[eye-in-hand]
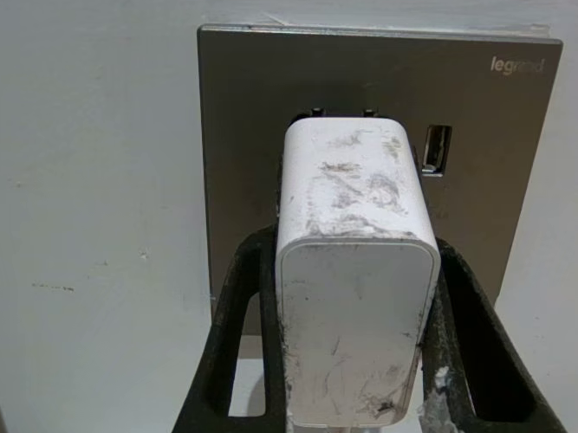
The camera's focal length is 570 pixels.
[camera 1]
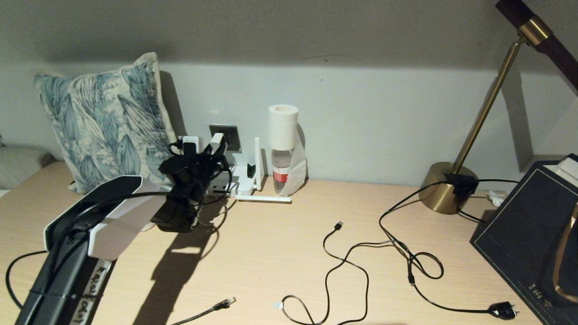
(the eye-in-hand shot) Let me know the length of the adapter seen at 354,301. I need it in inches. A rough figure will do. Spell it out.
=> Three inches.
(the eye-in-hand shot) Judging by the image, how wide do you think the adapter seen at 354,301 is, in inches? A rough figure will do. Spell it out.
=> One inch.
